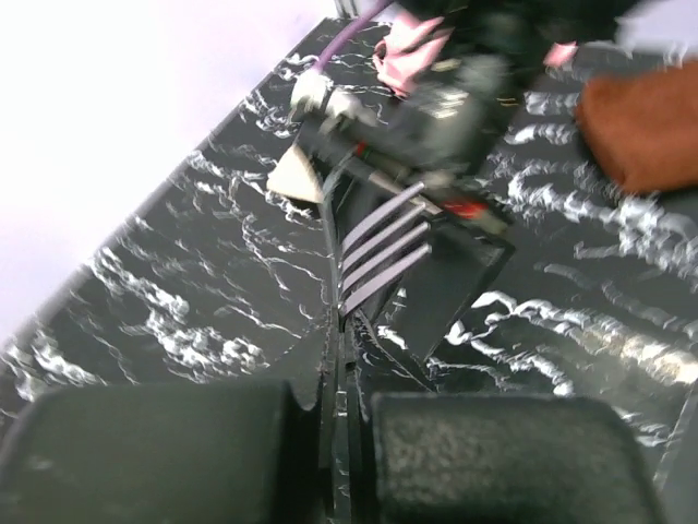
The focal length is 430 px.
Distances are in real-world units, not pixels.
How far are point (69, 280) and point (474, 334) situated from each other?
1.896ft

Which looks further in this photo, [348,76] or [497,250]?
[348,76]

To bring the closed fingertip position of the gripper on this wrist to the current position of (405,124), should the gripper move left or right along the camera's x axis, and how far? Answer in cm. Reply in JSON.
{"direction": "right", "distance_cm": 3.0}

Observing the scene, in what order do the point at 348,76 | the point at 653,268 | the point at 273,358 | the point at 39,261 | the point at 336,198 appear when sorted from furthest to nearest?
the point at 348,76, the point at 39,261, the point at 653,268, the point at 336,198, the point at 273,358

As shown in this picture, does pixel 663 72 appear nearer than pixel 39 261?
Yes

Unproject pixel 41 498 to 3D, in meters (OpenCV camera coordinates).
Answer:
(-0.021, 0.016, 0.028)

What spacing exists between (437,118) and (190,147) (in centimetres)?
58.7

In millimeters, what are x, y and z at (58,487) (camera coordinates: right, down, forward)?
(-20, 15, 29)

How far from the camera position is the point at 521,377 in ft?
1.204

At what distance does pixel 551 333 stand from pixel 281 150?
44.1 centimetres

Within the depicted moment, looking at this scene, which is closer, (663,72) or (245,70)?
(663,72)

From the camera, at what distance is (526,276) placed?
1.355 ft

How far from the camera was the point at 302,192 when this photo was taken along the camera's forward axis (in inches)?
21.13

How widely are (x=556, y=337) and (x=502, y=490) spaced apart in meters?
0.386

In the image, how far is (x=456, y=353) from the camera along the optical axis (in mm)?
396

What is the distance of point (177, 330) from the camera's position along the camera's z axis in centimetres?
51.1

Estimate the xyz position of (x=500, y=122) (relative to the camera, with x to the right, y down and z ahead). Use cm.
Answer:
(7.5, -7.2, 21.3)

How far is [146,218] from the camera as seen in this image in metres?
0.642

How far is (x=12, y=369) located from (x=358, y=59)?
67.6 cm

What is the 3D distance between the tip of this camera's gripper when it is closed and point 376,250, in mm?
54

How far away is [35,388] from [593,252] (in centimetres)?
66.6

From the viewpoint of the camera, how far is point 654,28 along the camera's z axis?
52.1cm

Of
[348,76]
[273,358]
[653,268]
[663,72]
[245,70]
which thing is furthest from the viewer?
[245,70]

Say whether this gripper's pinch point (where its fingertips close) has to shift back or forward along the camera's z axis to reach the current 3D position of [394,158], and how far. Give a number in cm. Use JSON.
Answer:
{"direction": "forward", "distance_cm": 5.0}

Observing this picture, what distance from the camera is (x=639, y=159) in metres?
0.400

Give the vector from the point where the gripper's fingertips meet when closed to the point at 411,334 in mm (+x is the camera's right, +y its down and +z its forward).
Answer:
(39, 22, 107)

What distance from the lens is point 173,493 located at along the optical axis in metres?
0.032
